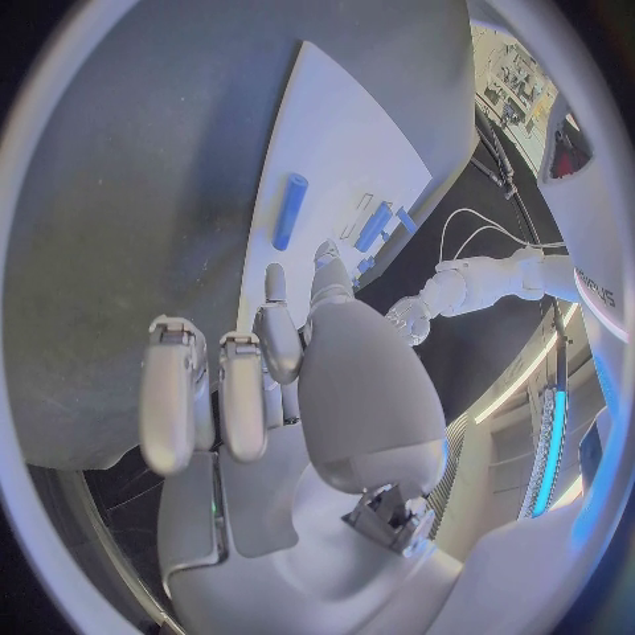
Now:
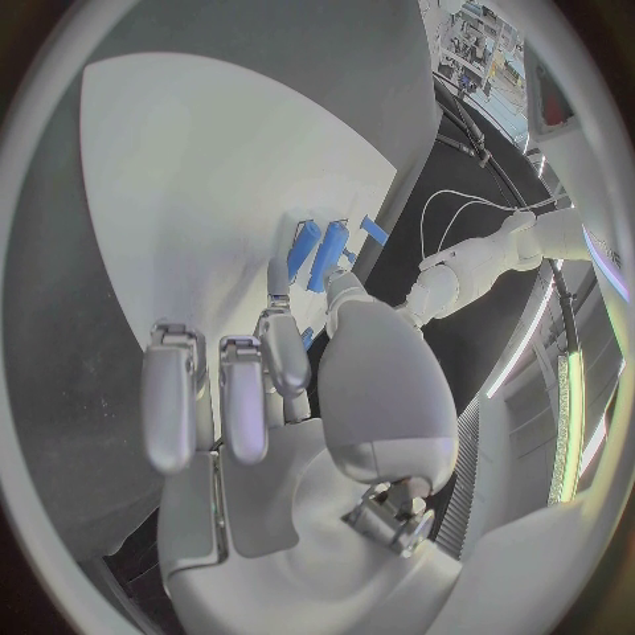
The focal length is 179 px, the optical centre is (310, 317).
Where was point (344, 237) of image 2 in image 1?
[388, 216]
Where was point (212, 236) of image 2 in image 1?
[327, 175]
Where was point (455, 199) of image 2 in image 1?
[477, 220]
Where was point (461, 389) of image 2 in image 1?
[455, 395]
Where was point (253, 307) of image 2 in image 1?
[320, 240]
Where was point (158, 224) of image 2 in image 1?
[311, 151]
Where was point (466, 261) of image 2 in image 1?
[476, 274]
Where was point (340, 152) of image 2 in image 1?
[399, 154]
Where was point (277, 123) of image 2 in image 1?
[376, 126]
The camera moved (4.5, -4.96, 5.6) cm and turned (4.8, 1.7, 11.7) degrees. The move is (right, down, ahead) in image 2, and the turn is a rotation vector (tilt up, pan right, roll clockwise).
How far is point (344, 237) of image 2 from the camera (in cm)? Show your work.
Match in image 1: (388, 216)
Lens distortion: too large to triangulate
Depth ~ 16.5 cm
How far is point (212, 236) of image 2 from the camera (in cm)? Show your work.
Match in image 1: (327, 175)
Lens distortion: too large to triangulate
Depth ~ 8.5 cm
